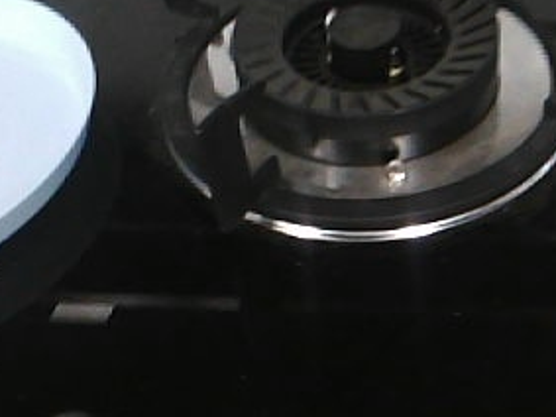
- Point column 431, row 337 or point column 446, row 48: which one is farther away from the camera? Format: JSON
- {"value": "point column 446, row 48"}
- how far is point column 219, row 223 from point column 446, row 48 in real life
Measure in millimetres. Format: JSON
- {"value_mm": 117}
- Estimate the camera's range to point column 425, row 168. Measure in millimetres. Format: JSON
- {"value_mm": 365}
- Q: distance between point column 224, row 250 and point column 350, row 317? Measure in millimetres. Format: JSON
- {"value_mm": 57}
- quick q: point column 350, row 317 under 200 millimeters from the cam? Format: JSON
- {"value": false}
